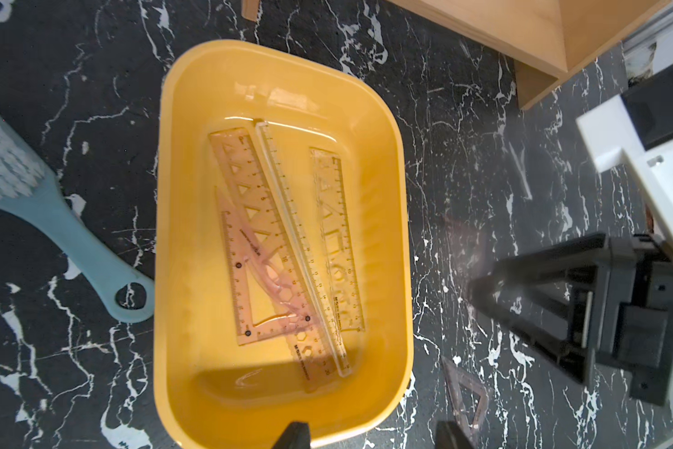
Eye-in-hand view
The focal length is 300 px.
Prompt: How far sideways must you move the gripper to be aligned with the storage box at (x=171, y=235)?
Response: left by 11.6 cm

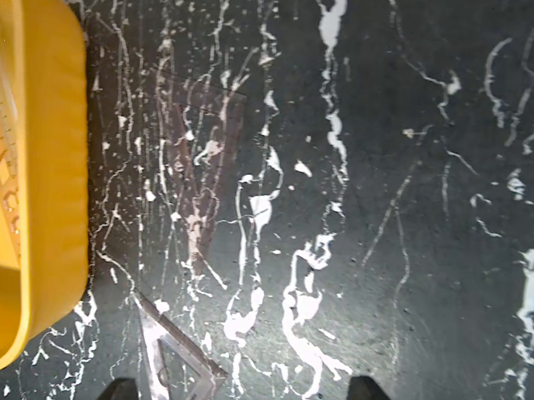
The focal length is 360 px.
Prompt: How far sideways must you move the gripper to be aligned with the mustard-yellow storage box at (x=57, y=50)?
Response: left by 11.8 cm

